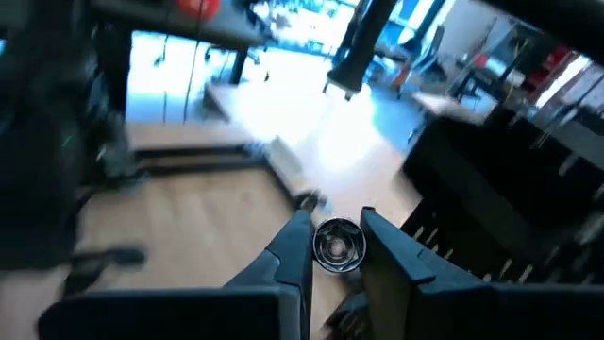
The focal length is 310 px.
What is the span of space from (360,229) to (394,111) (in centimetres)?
405.8

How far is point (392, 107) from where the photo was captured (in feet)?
13.202

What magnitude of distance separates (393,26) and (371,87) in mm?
988

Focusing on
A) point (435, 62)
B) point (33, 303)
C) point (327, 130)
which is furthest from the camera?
point (435, 62)

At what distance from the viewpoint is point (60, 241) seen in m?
0.222

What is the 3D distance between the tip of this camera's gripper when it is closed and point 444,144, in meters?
0.126

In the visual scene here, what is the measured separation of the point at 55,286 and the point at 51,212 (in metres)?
0.265

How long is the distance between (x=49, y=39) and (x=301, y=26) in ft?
6.837

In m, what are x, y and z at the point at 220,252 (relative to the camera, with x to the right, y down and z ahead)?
(-0.152, 0.142, 0.530)

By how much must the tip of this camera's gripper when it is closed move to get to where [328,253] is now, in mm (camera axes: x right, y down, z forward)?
(-4, 8, -12)

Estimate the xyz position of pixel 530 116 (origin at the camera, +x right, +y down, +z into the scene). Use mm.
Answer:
(174, -42, 236)

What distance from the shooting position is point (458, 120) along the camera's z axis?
207 mm

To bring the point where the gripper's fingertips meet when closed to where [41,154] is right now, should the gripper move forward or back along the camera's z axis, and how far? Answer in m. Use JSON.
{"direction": "forward", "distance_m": 0.101}

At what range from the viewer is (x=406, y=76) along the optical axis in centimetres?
449.8

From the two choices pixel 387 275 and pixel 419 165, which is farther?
pixel 419 165

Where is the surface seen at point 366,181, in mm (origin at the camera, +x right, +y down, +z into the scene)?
(183, 33, 954)

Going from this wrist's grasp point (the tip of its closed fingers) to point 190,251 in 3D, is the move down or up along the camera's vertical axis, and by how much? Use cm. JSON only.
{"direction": "down", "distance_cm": 11.6}

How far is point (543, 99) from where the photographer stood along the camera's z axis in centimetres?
268.4

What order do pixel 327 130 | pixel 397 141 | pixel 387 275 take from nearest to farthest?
pixel 387 275
pixel 327 130
pixel 397 141

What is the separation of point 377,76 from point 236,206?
4.374 metres

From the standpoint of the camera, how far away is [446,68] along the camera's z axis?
13.581 feet

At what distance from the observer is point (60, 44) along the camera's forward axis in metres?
0.282

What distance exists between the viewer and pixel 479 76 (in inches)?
115.17

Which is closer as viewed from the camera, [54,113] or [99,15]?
[54,113]

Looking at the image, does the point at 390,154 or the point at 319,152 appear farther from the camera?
the point at 390,154

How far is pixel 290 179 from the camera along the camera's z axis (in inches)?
28.93
